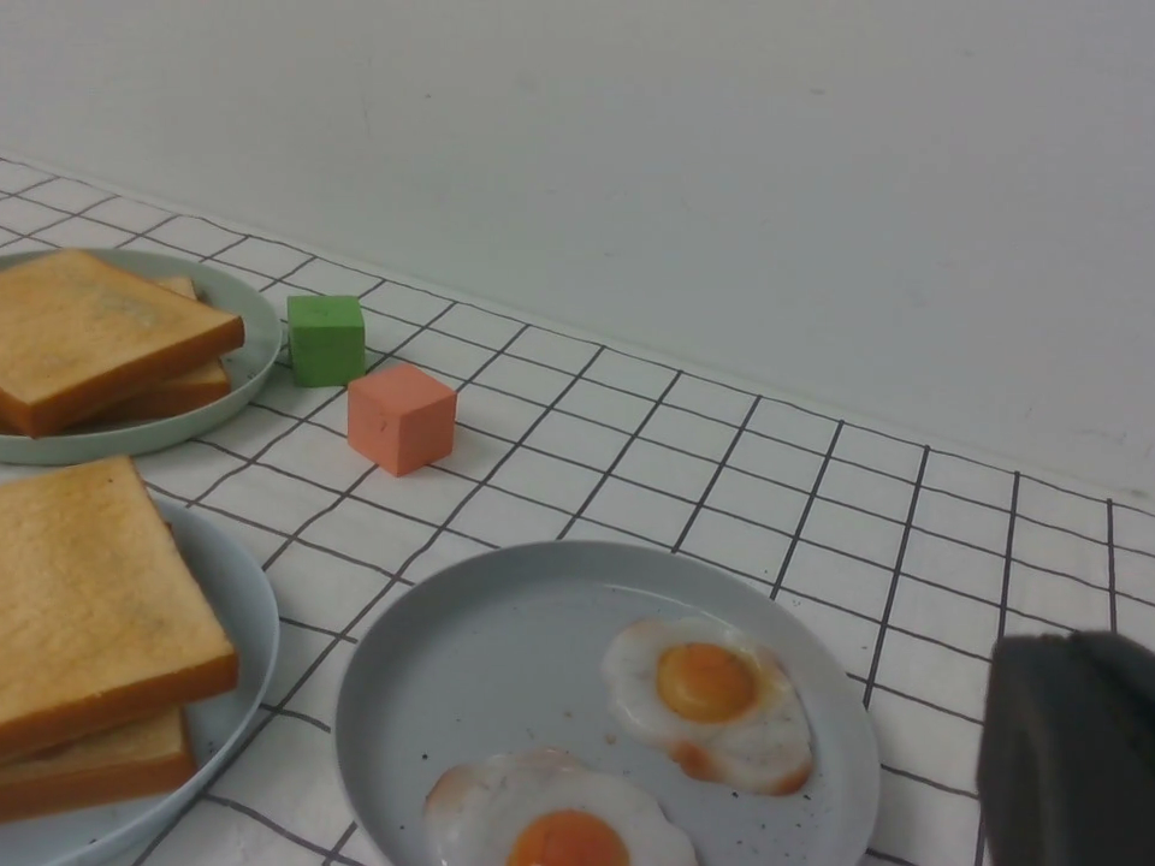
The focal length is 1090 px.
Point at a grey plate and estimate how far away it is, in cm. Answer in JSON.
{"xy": [484, 651], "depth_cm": 42.0}
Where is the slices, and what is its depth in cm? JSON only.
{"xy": [4, 614], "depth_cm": 34.8}
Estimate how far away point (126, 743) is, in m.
0.34
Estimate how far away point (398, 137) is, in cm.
63.4
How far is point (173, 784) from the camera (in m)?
0.35
